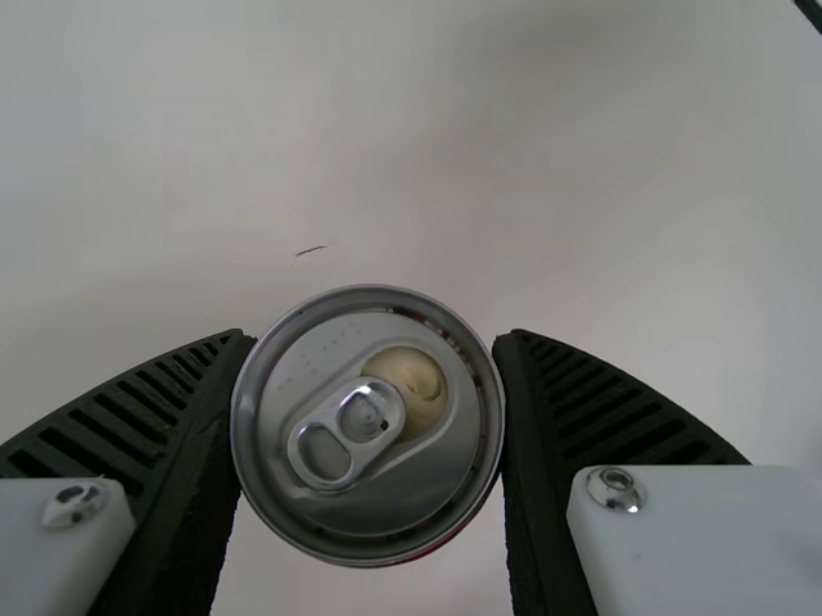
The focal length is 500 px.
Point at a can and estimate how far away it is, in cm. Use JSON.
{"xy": [369, 397], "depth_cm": 10.0}
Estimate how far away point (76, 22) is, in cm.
33.3
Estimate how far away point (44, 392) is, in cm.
27.2
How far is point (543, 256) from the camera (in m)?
0.311
